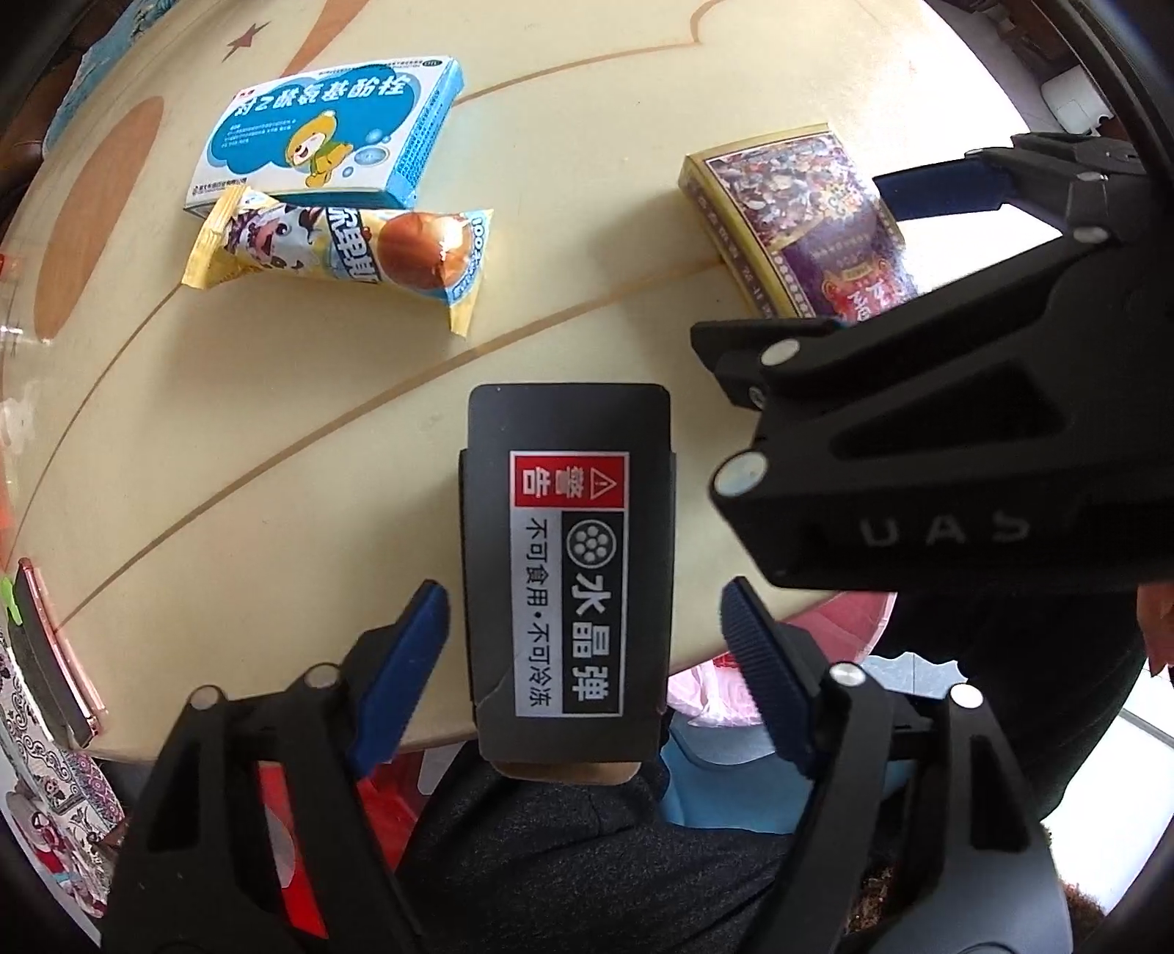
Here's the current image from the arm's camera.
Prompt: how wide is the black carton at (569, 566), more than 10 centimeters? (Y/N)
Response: N

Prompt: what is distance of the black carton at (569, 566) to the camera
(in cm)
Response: 10.5 centimeters

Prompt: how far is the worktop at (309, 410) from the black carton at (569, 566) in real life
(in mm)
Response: 102 millimeters

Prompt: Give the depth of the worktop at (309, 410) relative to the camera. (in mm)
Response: 130 millimeters

